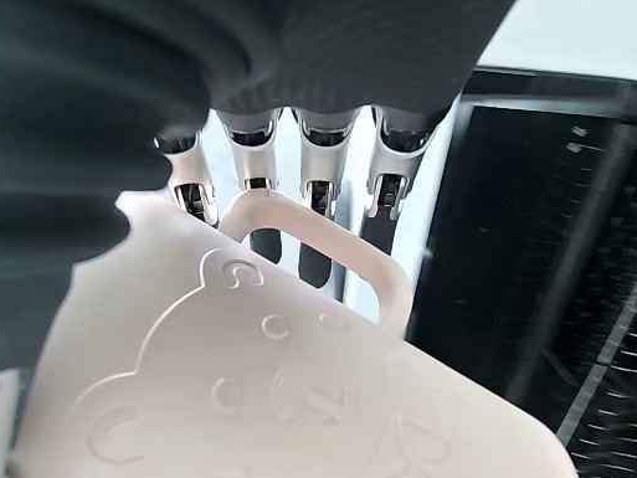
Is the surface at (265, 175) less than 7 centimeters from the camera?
No.
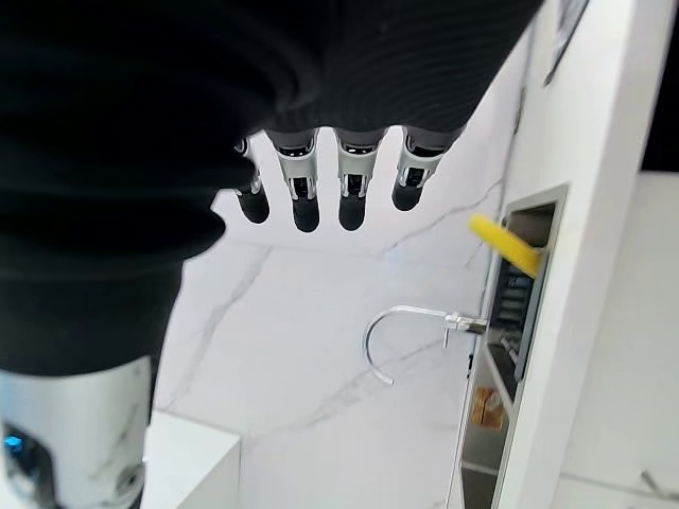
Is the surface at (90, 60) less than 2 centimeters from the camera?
No.
